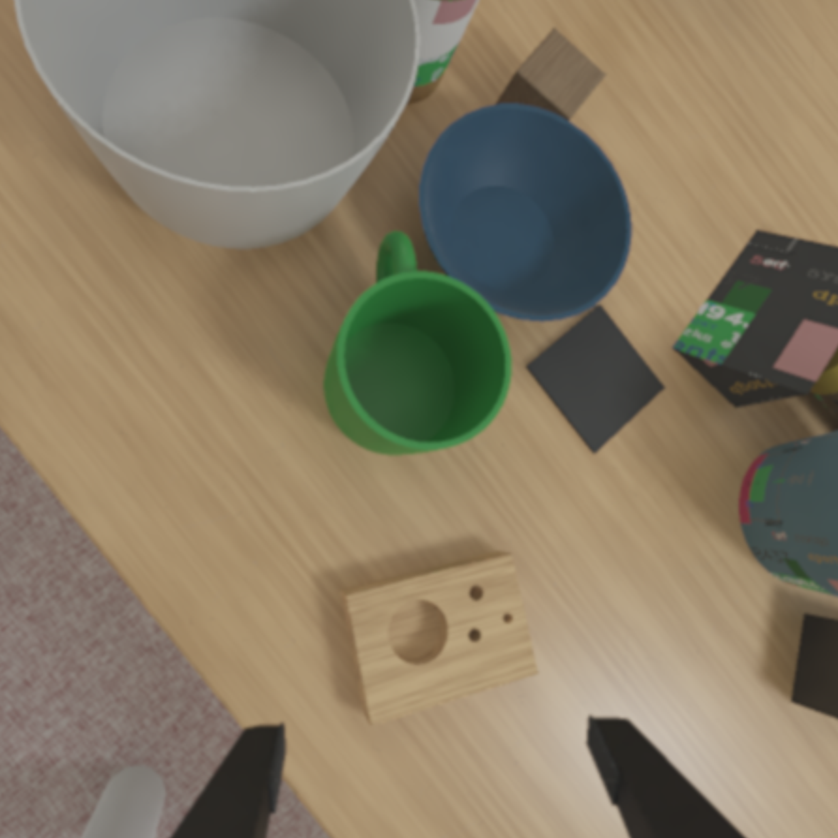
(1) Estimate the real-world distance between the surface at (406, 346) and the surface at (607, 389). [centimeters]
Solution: 11.7
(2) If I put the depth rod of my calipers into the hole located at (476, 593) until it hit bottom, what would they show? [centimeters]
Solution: 1.0
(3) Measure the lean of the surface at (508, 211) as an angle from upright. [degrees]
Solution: 90
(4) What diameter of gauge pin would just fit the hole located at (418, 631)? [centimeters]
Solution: 2.9
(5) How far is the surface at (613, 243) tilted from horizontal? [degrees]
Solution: 65
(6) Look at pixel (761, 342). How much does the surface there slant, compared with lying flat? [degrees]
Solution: 41
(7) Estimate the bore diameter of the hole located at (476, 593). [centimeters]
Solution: 0.7
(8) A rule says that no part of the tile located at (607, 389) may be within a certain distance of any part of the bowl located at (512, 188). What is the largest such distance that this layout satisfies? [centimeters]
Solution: 2.1
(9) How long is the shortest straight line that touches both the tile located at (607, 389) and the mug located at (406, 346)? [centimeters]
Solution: 4.0
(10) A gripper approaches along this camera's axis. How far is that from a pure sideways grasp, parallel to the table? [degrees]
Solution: 72
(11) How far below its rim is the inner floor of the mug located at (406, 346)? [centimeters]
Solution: 5.7
